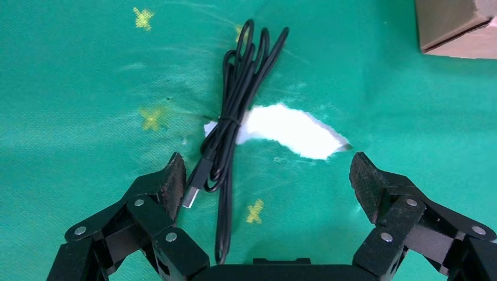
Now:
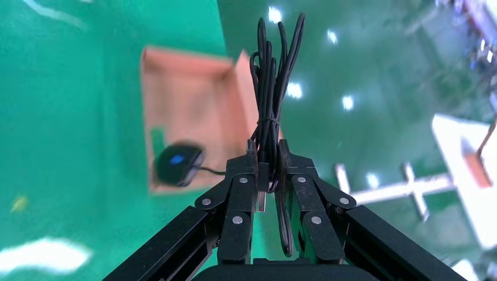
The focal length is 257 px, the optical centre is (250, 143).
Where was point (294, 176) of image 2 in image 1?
on the gripper
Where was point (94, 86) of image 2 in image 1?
out of view
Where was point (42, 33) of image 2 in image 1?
out of view
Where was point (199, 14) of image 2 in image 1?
out of view
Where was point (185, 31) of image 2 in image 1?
out of view
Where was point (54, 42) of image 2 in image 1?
out of view
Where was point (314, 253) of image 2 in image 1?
on the gripper
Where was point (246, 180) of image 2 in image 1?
on the gripper
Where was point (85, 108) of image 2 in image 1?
out of view
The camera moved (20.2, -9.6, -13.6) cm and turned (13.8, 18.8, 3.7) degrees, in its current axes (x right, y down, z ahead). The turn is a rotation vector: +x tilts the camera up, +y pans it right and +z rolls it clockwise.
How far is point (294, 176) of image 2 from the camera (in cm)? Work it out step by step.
Match in image 1: it moves with the camera, so can't triangulate
Estimated depth ≈ 11.7 cm
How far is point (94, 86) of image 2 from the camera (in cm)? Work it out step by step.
Match in image 1: out of view, so can't triangulate
Estimated depth ≈ 41.3 cm
